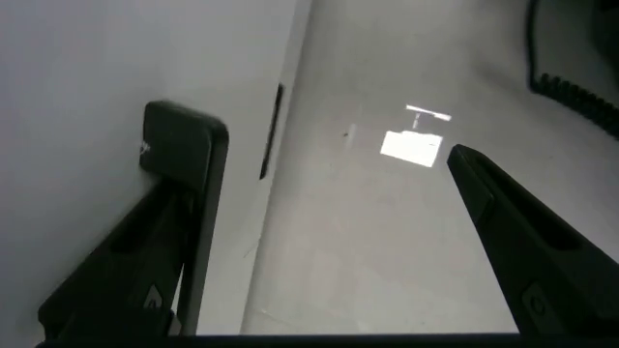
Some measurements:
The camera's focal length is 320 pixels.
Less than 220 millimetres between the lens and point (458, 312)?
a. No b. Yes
a. No
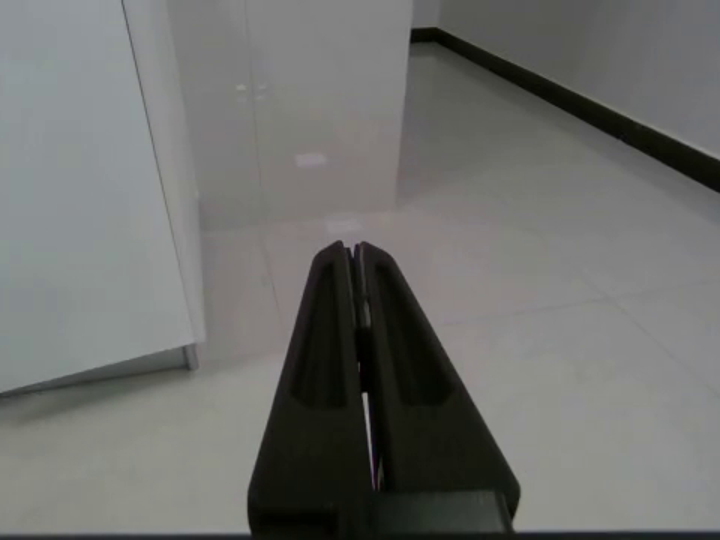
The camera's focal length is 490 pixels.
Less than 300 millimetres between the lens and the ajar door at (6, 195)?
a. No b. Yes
a. No
